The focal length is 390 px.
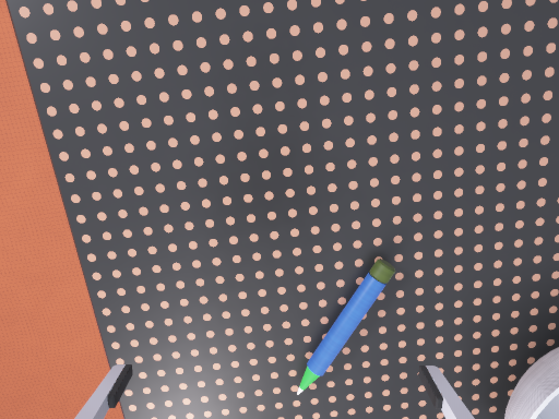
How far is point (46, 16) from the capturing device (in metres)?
0.192

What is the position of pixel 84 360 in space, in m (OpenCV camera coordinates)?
(-0.528, 0.409, 1.058)

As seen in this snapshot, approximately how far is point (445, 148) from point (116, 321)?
21.8 cm

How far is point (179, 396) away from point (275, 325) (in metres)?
0.081

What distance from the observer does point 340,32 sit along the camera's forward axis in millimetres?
198

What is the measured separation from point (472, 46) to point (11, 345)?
1250mm

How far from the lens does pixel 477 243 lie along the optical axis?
0.757 feet

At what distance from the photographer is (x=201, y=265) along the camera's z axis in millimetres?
230

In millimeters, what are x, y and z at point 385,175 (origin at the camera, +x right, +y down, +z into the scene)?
(59, -19, 218)

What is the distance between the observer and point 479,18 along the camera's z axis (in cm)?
19.7

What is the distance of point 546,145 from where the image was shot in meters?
0.216

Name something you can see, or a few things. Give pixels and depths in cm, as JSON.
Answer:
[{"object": "marker", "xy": [347, 321], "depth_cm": 23.0}]

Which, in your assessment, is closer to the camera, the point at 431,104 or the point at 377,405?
the point at 431,104

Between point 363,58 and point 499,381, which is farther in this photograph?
point 499,381

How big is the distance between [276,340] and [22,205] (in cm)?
93.1

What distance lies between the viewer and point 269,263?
0.757 ft

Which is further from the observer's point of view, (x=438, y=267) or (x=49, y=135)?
(x=438, y=267)

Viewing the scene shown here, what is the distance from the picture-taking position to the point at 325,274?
0.234 m
